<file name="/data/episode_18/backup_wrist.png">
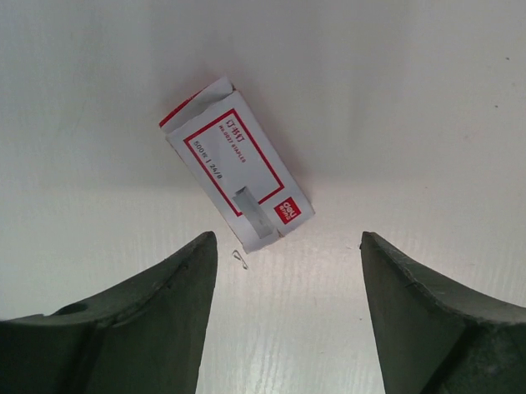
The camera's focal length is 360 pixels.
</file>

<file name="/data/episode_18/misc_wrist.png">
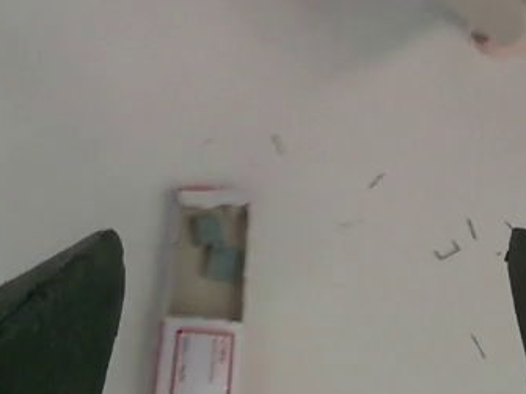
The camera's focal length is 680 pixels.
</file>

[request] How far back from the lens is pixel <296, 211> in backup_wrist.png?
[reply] 17.1 cm
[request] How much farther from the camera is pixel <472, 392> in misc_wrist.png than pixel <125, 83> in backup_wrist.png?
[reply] 15.8 cm
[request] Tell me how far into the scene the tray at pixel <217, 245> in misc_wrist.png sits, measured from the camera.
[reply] 34.4 cm
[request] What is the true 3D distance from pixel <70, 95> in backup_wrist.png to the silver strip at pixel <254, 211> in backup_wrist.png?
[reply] 9.9 cm
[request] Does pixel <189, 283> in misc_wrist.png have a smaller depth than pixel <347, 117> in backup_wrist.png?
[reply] No
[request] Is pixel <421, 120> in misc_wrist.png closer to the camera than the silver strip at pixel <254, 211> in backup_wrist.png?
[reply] No
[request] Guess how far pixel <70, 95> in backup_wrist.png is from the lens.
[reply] 17.1 cm
